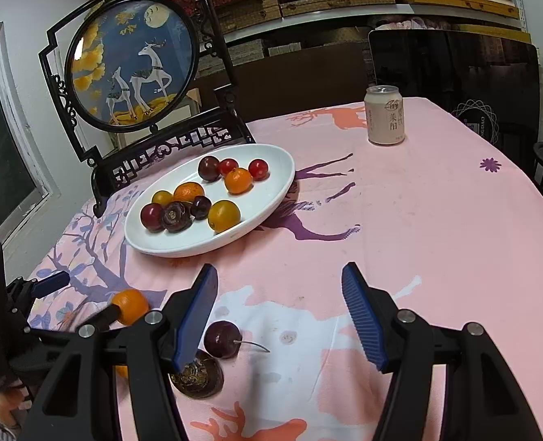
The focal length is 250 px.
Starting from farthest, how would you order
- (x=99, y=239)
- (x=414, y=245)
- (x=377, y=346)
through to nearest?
1. (x=99, y=239)
2. (x=414, y=245)
3. (x=377, y=346)

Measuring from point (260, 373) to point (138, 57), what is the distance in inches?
21.72

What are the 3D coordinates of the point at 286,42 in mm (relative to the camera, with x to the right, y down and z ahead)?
(63, -852, 981)

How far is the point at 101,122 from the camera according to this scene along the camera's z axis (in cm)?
41.4

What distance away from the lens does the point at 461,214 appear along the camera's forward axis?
0.206 m

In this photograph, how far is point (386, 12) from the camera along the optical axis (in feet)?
2.395

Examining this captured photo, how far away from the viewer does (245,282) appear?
0.763ft

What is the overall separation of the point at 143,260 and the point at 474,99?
1.342 metres

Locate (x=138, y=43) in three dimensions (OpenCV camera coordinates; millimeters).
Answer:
(-275, -347, 355)

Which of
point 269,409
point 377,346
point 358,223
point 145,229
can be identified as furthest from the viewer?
point 145,229

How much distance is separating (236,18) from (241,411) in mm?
1282

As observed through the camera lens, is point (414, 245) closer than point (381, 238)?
Yes

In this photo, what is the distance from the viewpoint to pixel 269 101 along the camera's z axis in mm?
1099

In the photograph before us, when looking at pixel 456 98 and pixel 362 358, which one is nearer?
pixel 362 358

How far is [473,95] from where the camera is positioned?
0.758m

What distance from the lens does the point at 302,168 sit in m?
0.365

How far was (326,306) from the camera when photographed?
0.623ft

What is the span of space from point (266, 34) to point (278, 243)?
1.150m

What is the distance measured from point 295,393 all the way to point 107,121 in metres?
0.563

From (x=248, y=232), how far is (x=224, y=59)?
368mm

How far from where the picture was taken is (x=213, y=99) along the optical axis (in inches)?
44.58

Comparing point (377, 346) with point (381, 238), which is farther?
point (381, 238)

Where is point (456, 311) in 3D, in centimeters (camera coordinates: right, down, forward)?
(13.8, 7.2, 14.2)
